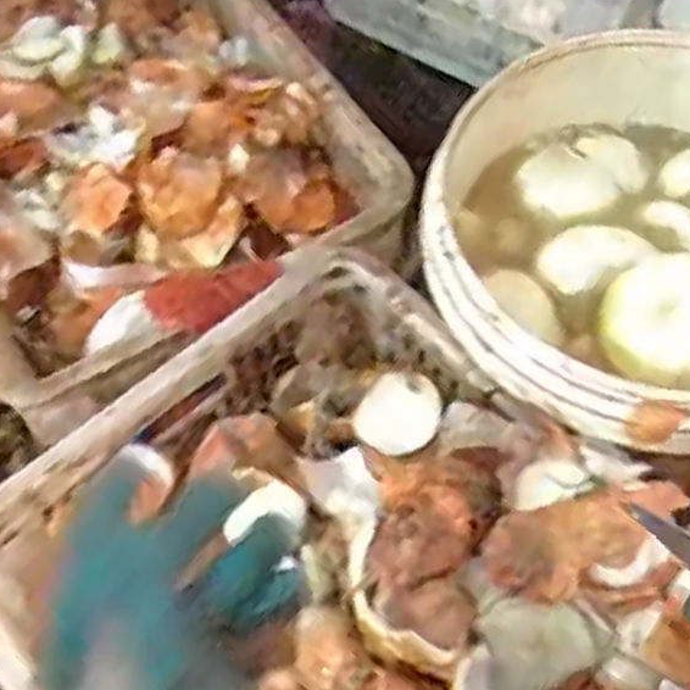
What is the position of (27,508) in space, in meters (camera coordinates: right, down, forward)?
(-0.214, 0.110, 0.650)

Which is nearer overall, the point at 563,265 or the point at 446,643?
the point at 446,643

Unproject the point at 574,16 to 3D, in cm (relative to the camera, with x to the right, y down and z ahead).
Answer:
(20.9, -29.8, 84.0)

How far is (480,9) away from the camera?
884mm

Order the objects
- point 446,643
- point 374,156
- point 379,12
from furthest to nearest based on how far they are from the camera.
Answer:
point 379,12 → point 374,156 → point 446,643

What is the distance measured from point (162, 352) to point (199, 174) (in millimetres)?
188

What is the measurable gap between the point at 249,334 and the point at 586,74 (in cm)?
34.1

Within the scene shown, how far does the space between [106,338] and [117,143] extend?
177 mm

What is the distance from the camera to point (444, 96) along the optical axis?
42.41 inches

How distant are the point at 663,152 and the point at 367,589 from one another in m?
0.44

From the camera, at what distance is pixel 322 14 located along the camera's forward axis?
1017 mm

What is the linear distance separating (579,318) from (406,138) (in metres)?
0.55

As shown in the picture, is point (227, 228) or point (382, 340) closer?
point (382, 340)

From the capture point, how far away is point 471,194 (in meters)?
0.73

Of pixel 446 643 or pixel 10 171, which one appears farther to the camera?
pixel 10 171

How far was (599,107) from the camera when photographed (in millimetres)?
772

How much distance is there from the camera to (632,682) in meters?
0.56

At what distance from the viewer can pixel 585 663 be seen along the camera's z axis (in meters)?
0.57

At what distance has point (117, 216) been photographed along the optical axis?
836 mm

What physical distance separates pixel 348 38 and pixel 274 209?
1.212 feet

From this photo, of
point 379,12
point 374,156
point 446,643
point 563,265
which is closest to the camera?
point 446,643

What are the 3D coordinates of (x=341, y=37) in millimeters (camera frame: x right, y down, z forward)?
(-4, -364, 1095)

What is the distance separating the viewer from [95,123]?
0.86 m
